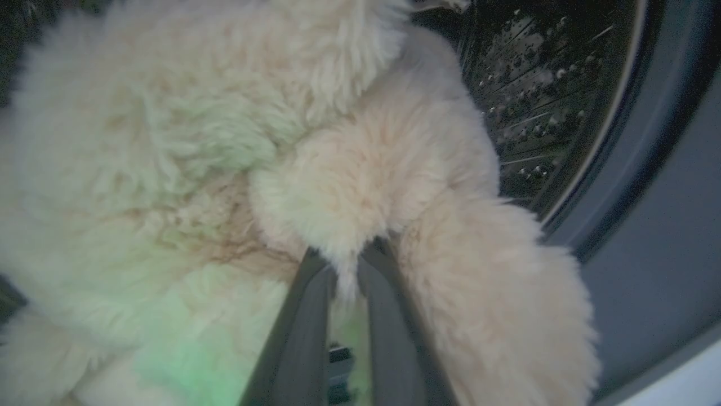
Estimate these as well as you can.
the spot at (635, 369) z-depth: 4 in
